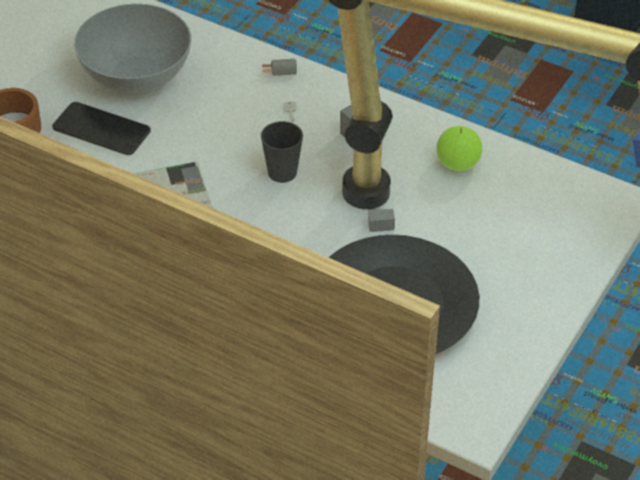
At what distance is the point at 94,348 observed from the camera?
2.080 meters

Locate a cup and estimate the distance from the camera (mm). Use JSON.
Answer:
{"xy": [282, 150], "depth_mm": 2591}

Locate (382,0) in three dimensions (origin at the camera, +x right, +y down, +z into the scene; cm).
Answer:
(8.7, -33.4, 233.8)

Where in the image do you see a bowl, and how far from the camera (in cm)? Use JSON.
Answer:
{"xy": [133, 47], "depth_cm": 286.4}

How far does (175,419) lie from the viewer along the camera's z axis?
6.854ft

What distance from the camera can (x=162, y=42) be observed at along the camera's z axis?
285.6 cm

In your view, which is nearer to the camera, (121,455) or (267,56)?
(121,455)

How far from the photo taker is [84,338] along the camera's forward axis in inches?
81.77

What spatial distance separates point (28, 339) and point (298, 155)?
63.7cm

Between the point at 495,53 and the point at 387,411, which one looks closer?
the point at 387,411

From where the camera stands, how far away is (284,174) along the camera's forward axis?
8.657 feet

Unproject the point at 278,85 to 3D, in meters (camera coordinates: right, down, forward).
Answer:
(-0.070, -0.259, 2.816)

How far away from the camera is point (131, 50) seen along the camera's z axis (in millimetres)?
2863

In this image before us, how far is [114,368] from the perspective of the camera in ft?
6.845

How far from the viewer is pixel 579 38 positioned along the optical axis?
2332 mm

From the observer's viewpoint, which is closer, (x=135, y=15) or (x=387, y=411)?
(x=387, y=411)

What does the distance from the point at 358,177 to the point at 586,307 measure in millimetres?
403

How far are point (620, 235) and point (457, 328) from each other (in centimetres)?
33.2

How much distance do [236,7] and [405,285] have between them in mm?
1716
